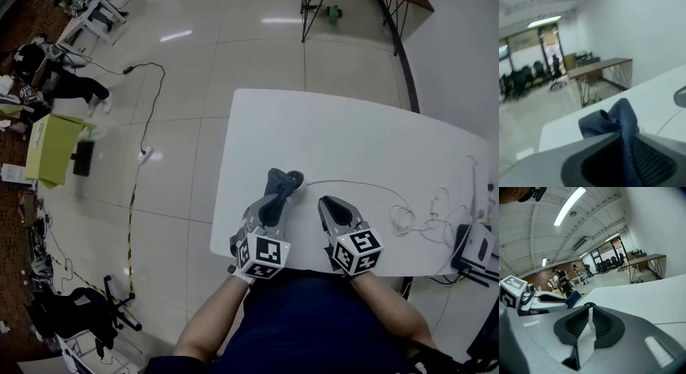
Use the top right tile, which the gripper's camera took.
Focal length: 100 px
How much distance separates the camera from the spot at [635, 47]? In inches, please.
approx. 50.9 in
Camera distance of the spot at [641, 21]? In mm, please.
approx. 1007 mm
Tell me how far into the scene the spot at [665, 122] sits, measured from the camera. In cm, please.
approx. 25.6 cm
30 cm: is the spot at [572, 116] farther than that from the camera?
yes
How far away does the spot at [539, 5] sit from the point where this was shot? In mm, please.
approx. 2511 mm
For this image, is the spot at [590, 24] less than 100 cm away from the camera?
no
